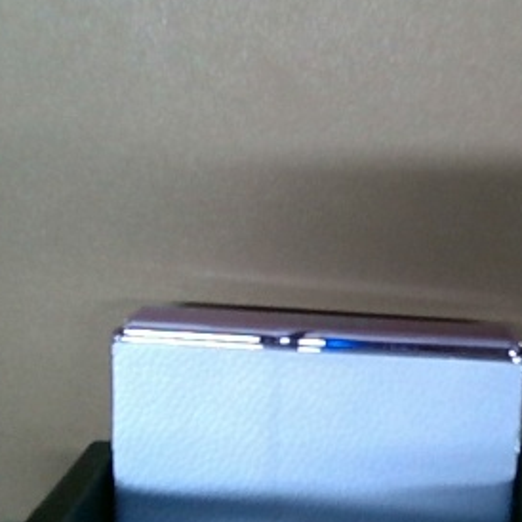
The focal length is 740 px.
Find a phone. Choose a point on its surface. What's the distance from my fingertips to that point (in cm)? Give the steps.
Where the fingertips would meet: pixel (323, 471), depth ≈ 16.4 cm
Phone: pixel (315, 465), depth ≈ 13.2 cm
Forward = object depth - fingertip depth = 13.2 - 16.4 = -3.2 cm
Right of the fingertips ≈ 0.1 cm
Down from the fingertips ≈ -1.3 cm
Distance = √(forward² + right² + down²) = √((-3.2)² + 0.1² + (-1.3)²) = 3.5 cm
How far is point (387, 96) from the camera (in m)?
0.142
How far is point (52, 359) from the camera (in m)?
0.156
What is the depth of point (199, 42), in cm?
14.4
